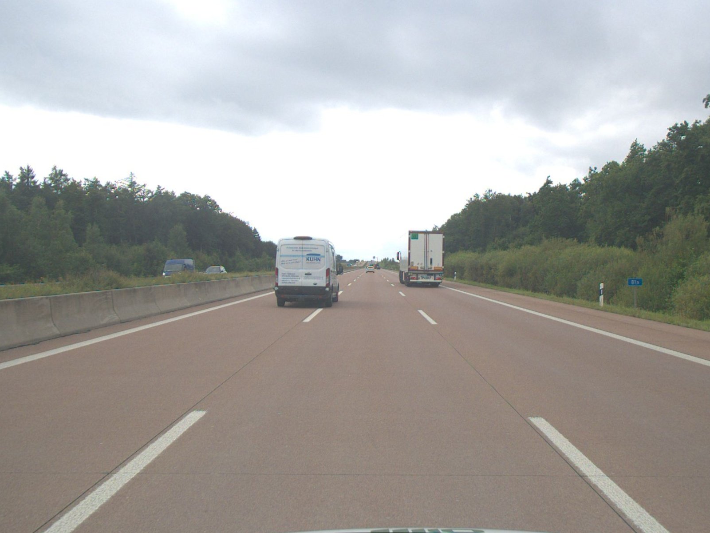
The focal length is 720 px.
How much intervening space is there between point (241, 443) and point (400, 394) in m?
2.69

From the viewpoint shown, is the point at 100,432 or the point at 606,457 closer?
the point at 606,457

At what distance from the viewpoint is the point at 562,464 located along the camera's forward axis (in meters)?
5.51

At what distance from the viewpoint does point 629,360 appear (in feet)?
38.0

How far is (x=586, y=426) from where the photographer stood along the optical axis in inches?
270

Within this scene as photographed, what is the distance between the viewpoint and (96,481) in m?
5.14

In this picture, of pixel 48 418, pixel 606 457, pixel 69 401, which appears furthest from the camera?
pixel 69 401

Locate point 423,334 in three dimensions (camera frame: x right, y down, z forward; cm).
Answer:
(153, 145, 1605)

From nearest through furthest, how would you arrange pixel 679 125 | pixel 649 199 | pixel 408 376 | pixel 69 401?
pixel 69 401
pixel 408 376
pixel 679 125
pixel 649 199

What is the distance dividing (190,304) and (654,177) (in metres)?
61.5

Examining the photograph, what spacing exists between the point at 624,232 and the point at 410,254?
115 feet

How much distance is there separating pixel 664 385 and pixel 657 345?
16.7ft

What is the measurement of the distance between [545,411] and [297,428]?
2676 millimetres

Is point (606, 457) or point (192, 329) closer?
point (606, 457)

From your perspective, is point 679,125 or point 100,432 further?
point 679,125

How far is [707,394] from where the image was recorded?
8595 mm

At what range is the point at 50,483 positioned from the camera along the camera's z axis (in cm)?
515

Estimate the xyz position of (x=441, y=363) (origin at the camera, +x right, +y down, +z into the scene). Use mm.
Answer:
(1369, 1458, 11291)

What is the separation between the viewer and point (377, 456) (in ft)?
19.1

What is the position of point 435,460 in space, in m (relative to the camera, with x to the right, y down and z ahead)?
(0.64, 1.47, 5.67)

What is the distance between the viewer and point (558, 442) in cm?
625

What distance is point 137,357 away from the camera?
466 inches

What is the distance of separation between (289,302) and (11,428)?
1664 cm
